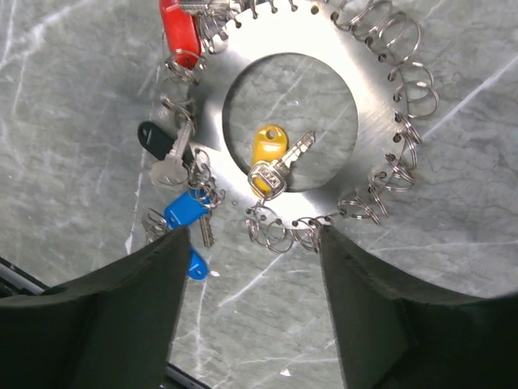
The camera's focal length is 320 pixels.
To push the yellow key at (x=270, y=139) away from the red key at (x=179, y=23), which side of the yellow key at (x=270, y=139) does my hand go on, right or left, from the camera's view?
Left.
If I want a cropped picture showing the yellow key at (x=270, y=139) without the red key at (x=179, y=23), should I cut from the left or right side?
Left.
